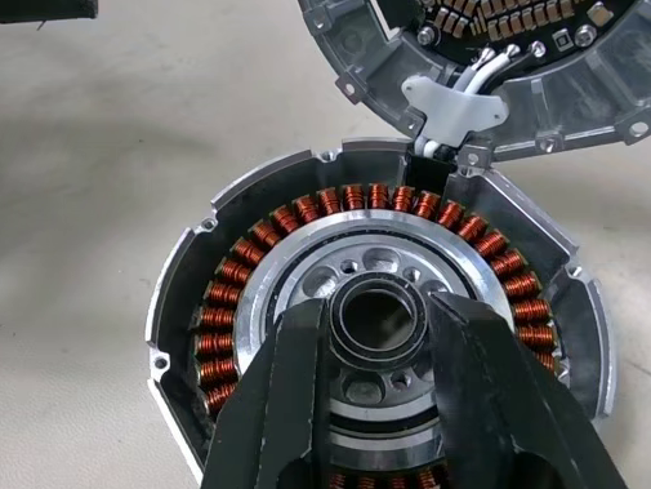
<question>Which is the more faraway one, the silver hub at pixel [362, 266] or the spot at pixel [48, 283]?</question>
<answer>spot at pixel [48, 283]</answer>
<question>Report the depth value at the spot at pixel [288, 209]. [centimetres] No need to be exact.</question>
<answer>13</answer>
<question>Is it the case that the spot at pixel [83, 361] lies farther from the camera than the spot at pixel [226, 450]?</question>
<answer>yes</answer>
